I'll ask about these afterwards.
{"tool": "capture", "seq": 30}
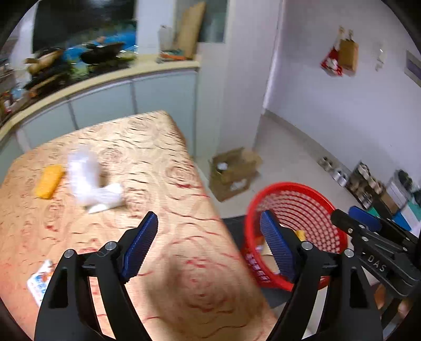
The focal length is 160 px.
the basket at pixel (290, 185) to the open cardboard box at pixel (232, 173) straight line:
66 cm
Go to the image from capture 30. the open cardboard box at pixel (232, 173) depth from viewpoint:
94 cm
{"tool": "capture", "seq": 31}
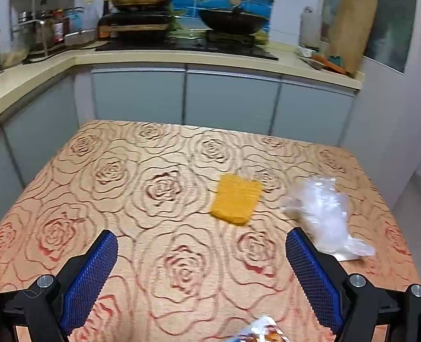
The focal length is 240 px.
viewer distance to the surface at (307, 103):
90 cm
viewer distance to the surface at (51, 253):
24 cm
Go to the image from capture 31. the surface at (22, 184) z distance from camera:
50 cm
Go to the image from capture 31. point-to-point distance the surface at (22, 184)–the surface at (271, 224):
62 cm
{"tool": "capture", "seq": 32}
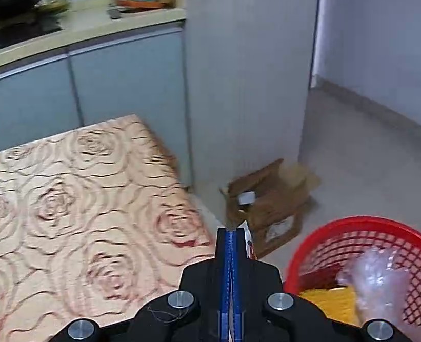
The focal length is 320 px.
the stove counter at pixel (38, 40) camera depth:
73 cm
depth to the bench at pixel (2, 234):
32 cm
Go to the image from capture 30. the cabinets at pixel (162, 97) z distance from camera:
82 cm
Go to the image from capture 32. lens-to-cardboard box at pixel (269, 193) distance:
107 cm
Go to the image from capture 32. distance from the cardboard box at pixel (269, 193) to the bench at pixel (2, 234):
88 cm
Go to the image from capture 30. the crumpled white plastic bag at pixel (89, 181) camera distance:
19 cm
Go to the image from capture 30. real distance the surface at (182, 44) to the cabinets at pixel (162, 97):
38 cm
